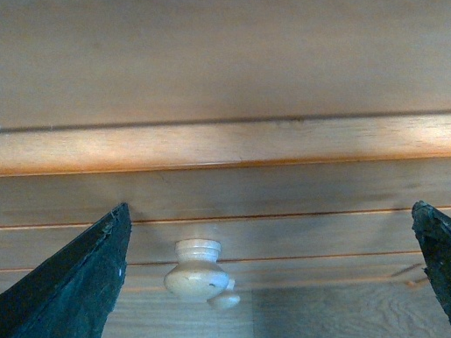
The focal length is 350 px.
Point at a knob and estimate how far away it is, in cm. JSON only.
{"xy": [195, 270], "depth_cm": 11.4}
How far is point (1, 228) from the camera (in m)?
0.105
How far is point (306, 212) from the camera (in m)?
0.103
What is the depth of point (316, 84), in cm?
6.8
